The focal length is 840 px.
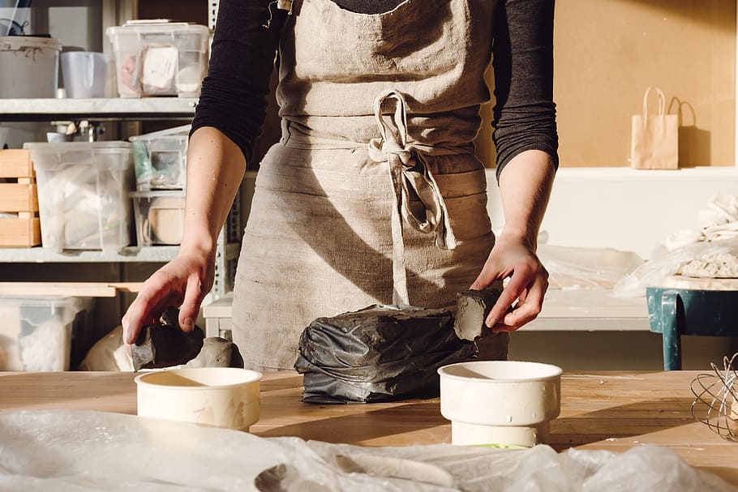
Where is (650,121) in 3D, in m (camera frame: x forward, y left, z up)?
(3.00, -1.01, 0.45)

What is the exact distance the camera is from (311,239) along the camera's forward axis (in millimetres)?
1399

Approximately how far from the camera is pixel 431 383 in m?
1.01

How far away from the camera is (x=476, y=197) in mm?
1430

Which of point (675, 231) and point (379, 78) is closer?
point (379, 78)

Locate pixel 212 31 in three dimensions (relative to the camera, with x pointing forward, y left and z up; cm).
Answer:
(261, 49, 67)

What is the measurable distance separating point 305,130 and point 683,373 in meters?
0.71

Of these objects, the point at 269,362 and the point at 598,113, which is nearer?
the point at 269,362

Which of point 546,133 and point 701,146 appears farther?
point 701,146

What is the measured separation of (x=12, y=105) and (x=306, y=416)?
6.84 feet

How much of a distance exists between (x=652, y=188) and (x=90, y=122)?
205 centimetres

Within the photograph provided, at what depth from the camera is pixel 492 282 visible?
1057mm

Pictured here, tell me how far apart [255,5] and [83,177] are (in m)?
1.48

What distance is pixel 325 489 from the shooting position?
615 mm

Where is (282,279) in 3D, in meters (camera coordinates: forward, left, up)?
(1.41, 0.14, -0.06)

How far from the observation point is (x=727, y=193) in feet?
9.82

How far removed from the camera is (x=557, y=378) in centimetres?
77

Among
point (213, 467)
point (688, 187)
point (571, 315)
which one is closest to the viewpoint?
point (213, 467)

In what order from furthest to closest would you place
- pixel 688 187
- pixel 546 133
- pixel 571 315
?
pixel 688 187
pixel 571 315
pixel 546 133

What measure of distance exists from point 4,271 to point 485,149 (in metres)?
1.91

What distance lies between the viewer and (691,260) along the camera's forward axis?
218 cm

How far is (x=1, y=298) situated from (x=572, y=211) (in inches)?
78.6

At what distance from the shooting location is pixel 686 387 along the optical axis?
106cm
